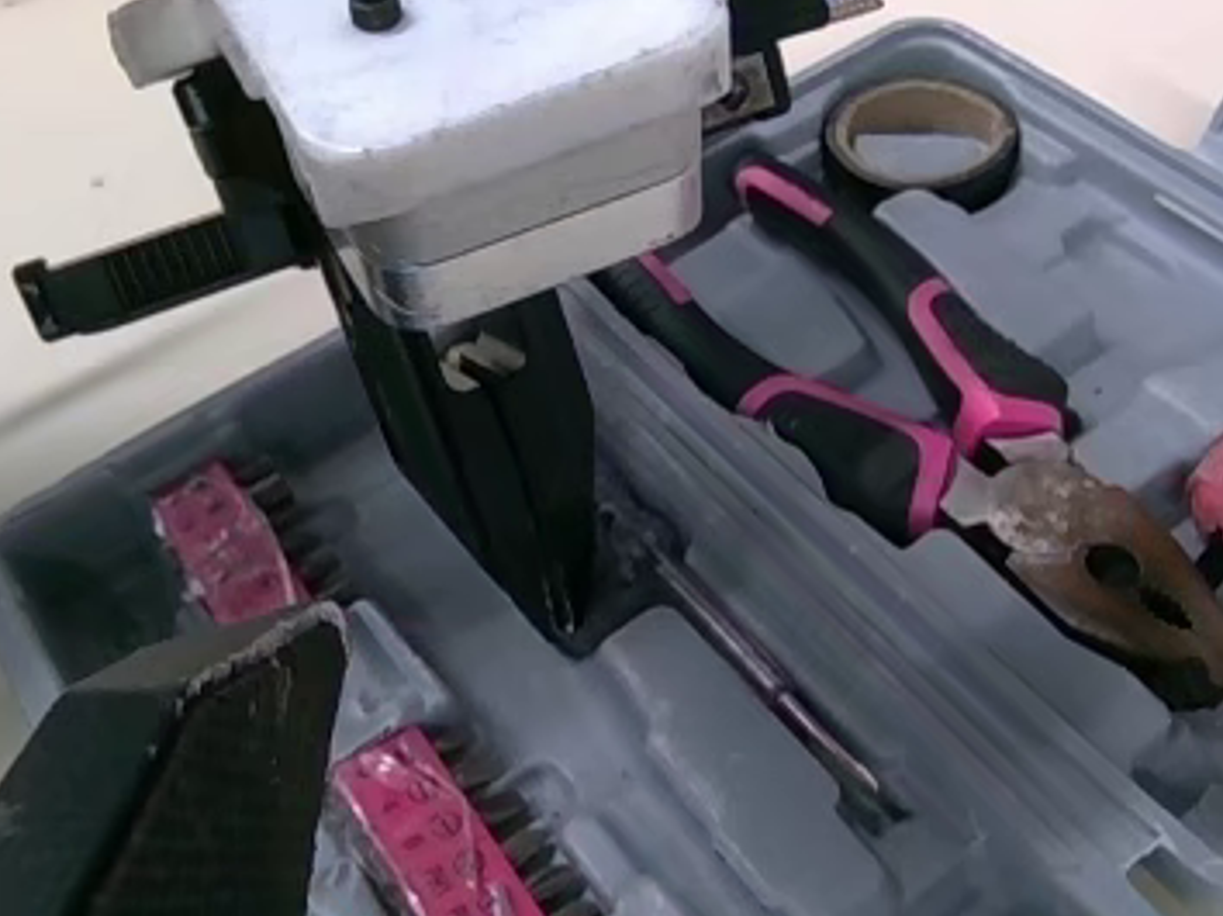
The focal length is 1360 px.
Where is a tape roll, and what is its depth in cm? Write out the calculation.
Location: (879, 133)
Endpoints: (823, 145), (1017, 145)
Size in pixels = 1017 - 823 = 194 px
True size ≈ 4.2 cm
Distance from the camera = focal length × true size / size in pixels = 1360 × 4.2 / 194 = 29.4 cm
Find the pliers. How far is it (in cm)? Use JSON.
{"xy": [1072, 540], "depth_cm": 23.1}
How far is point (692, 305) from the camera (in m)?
0.28
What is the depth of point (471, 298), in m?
0.15
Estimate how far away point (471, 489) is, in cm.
22.3
